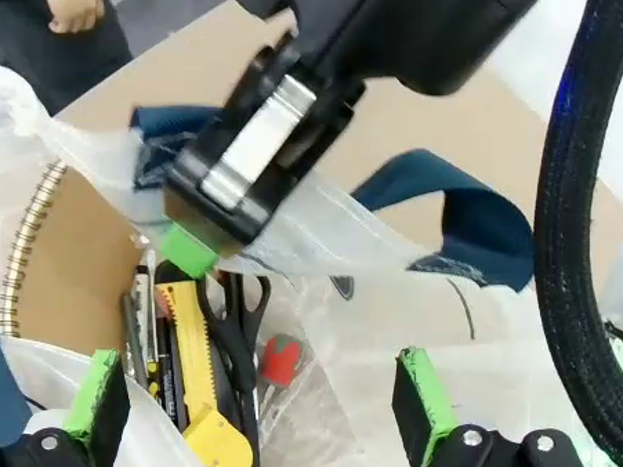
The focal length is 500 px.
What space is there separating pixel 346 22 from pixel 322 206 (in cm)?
8.0

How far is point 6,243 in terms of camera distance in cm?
40.5

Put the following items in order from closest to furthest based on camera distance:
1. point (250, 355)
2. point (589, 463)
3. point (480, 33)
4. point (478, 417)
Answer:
point (480, 33) < point (250, 355) < point (478, 417) < point (589, 463)

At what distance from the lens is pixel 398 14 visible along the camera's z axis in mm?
103

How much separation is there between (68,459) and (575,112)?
0.157m

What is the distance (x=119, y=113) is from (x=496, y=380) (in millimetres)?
475

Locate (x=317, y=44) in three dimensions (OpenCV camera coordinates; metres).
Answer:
(0.002, -0.044, 0.111)

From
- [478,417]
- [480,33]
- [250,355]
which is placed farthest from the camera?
[478,417]

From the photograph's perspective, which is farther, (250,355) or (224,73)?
(224,73)

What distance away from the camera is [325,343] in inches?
17.62

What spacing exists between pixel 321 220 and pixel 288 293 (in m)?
0.282

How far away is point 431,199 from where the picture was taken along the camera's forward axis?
21.06 inches

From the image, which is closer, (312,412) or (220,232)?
(220,232)

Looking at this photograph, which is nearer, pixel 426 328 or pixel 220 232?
pixel 220 232

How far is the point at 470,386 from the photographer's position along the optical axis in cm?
47.2

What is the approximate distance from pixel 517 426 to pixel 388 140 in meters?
0.342

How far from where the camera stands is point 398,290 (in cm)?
48.6

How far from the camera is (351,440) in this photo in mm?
422

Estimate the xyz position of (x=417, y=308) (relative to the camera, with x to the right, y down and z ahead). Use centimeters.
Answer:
(10.6, 7.5, 48.5)

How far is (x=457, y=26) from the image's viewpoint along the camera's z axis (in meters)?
0.106

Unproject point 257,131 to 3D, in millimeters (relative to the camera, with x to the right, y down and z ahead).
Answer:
(-13, -25, 119)

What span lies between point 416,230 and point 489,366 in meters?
0.163

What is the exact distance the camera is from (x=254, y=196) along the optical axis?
0.390ft
